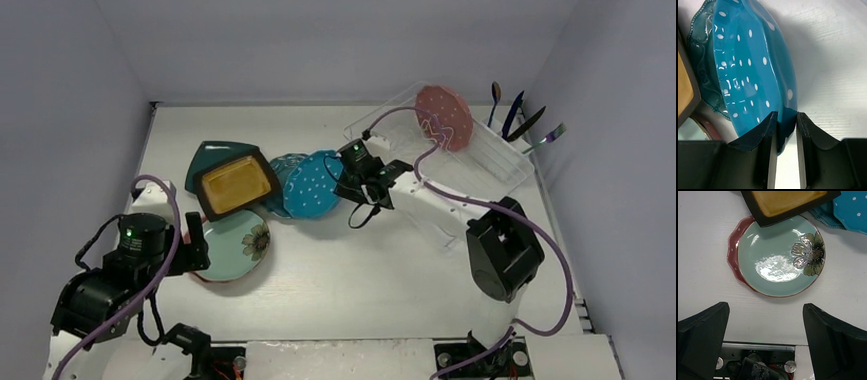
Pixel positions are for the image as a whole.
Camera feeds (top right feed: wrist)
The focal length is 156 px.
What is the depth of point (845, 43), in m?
0.197
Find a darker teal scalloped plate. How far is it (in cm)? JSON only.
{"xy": [699, 67], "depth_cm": 28.0}
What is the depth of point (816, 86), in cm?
22.4
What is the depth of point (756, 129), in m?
0.096
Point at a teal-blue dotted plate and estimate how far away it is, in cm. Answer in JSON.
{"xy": [745, 67], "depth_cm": 20.0}
